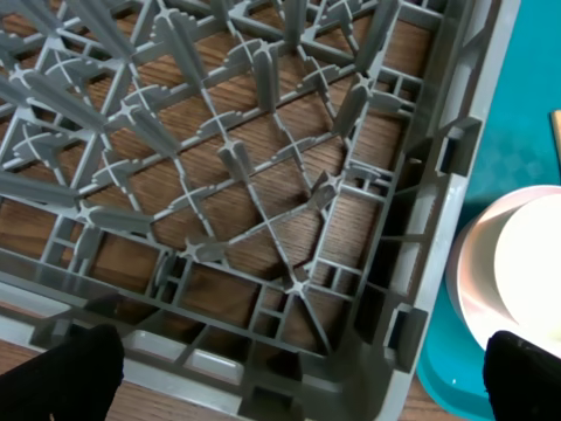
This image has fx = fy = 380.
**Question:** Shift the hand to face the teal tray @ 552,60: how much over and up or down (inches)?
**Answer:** 7.6in right, 1.9in up

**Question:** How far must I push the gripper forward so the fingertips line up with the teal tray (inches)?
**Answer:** About 9.6in

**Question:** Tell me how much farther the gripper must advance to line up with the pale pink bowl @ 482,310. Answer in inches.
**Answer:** About 4.2in

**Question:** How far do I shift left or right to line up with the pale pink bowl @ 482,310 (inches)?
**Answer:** 4.2in right

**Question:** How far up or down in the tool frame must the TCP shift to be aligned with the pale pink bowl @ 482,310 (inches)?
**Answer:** 3.2in down

